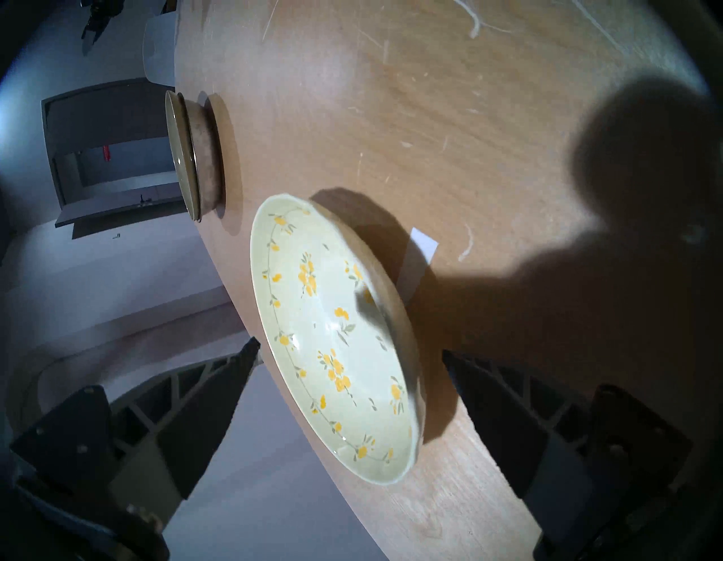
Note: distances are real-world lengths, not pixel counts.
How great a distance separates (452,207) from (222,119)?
338 mm

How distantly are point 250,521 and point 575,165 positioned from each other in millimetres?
1600

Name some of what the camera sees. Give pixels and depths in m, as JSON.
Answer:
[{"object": "plate", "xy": [337, 344], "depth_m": 0.200}]

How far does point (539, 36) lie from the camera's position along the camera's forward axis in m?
0.062

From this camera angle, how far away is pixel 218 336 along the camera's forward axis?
1.873 m

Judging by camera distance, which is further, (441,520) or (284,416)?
(284,416)

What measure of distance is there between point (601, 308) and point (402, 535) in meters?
0.285

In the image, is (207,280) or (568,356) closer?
(568,356)

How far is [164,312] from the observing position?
5.972 ft

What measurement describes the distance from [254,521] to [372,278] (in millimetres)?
1535

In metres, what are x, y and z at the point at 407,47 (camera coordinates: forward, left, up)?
(0.098, -0.021, 0.093)

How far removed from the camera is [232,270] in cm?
47.9

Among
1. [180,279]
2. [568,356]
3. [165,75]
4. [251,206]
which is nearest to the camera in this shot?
[568,356]

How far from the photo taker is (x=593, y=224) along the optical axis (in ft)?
0.225

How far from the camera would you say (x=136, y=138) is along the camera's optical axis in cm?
296.3

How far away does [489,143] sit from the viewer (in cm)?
8.7

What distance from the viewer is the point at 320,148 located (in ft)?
0.541

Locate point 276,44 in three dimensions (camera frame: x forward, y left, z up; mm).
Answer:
(174, 58, 169)
